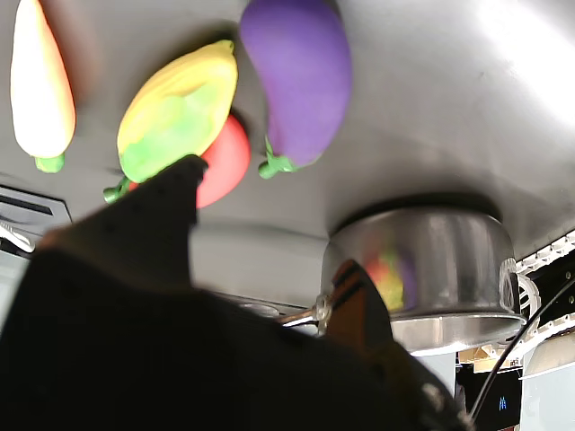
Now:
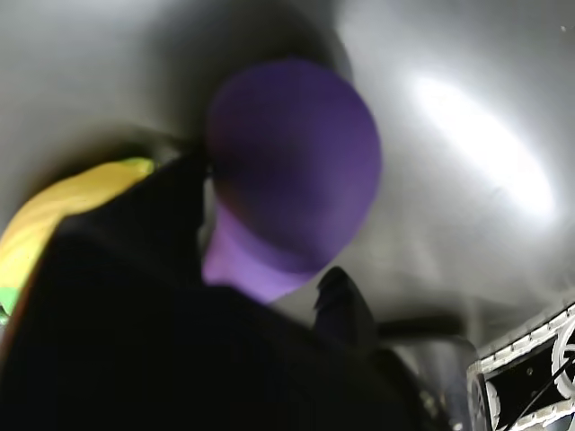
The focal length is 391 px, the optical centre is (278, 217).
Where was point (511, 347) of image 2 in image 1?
[550, 247]
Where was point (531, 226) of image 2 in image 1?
[528, 113]
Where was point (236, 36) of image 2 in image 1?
out of view
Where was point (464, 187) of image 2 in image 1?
[454, 71]
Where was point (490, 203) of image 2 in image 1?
[480, 87]
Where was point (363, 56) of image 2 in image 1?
out of view
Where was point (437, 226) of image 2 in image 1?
[440, 102]
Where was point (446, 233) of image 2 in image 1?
[451, 108]
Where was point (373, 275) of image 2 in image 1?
[401, 141]
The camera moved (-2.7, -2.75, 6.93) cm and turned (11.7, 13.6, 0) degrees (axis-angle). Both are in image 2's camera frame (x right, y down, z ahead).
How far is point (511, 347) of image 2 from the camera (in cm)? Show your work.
In image 1: (550, 247)
Lens distortion: too large to triangulate
Depth ≈ 33.4 cm
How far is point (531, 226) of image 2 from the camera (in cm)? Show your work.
In image 1: (528, 113)
Lens distortion: too large to triangulate
Depth ≈ 17.1 cm
